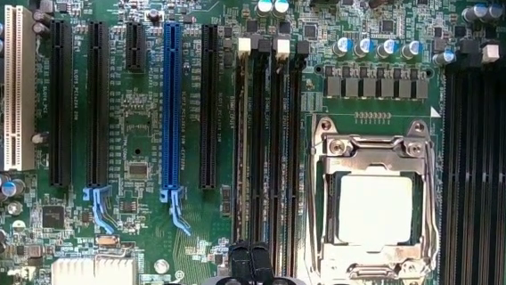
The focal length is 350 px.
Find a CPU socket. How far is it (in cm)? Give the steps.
Location: (370, 191)
Edges: (370, 281), (375, 136)
Apparent size = sqrt((375 - 370)**2 + (281 - 136)**2) = 145 px
Actual size ~ 8.4 cm
Distance from the camera = focal length * actual size / apparent size = 350 * 8.4 / 145 = 20.3 cm
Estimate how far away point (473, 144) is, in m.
0.204
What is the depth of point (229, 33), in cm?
19.9
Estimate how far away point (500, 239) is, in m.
0.207
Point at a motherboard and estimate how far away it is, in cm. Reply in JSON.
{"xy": [180, 106], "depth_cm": 19.7}
